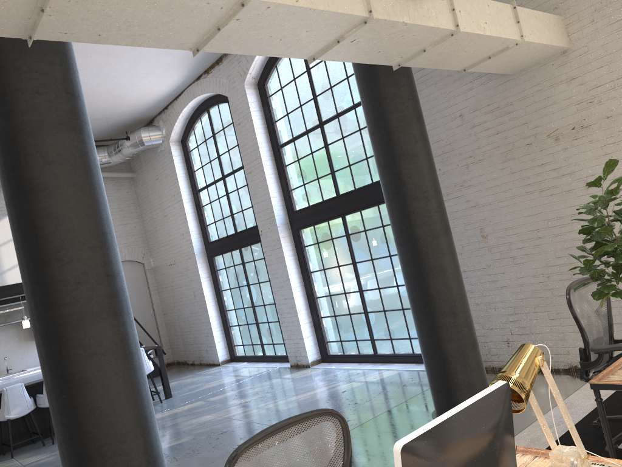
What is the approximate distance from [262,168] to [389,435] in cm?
519

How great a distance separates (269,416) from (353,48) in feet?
14.4

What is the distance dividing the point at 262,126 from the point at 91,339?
6.53 m

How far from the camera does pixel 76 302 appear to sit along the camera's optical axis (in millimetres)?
2843

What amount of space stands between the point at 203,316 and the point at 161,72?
490cm

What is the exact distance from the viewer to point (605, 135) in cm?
478

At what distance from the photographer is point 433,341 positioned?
4.81 m

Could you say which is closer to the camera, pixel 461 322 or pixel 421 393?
pixel 461 322

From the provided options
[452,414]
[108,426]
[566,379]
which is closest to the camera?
[452,414]

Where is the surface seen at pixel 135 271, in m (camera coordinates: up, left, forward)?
(-0.70, 4.13, 12.69)

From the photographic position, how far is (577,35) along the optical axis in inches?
190

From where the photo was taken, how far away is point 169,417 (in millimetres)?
7489

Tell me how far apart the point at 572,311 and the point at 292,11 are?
2599 mm

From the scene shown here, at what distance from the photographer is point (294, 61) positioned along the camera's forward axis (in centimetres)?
828

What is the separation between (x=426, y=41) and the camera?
12.6 feet

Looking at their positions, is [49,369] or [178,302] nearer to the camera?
[49,369]

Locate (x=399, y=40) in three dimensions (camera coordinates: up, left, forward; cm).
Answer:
(138, -61, 370)

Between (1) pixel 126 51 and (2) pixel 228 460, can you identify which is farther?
(1) pixel 126 51

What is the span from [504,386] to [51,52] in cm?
286

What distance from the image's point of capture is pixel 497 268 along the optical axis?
228 inches

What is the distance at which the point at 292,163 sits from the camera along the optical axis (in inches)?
342

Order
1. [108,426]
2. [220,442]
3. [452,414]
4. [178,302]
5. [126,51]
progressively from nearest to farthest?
[452,414], [108,426], [220,442], [126,51], [178,302]

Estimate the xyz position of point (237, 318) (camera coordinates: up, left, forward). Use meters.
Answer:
(-1.53, 1.47, 10.82)
